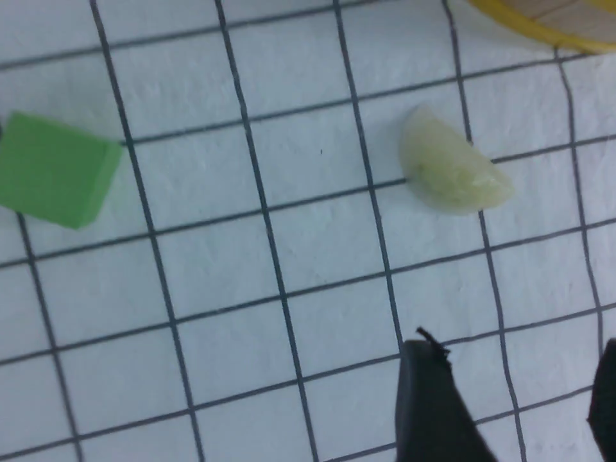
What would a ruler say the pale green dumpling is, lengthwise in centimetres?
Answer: 5.5cm
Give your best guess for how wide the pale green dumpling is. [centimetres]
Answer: 3.3cm
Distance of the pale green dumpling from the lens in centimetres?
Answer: 26.4cm
